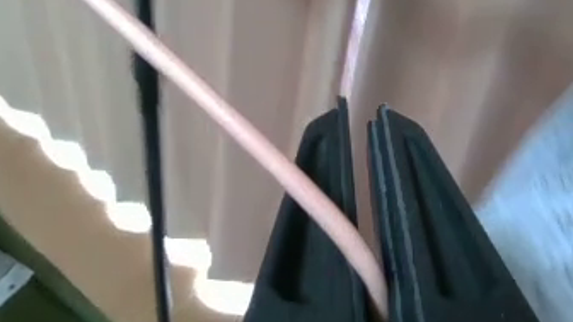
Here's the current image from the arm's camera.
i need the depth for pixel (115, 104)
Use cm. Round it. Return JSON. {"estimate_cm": 110}
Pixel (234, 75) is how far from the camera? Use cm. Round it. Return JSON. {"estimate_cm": 87}
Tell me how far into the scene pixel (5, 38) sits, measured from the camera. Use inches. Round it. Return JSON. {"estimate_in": 45}
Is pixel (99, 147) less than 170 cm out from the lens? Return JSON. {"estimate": true}
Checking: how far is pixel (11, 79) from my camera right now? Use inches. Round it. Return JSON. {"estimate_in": 49}
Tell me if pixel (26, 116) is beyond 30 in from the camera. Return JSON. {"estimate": true}
